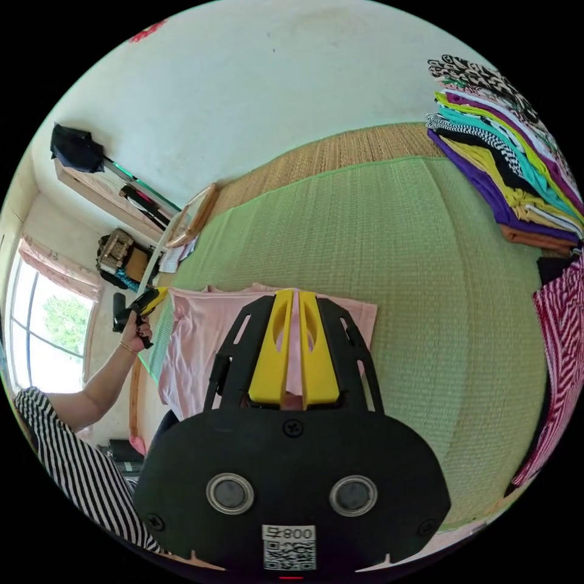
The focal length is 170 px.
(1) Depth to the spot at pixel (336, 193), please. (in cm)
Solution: 42.2
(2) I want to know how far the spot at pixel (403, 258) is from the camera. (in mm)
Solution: 278
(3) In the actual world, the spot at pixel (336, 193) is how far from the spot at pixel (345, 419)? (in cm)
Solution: 51.1
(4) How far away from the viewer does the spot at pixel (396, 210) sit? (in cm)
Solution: 31.4
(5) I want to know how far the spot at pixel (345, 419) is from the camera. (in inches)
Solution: 1.9
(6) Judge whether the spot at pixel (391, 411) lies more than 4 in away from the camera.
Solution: Yep.
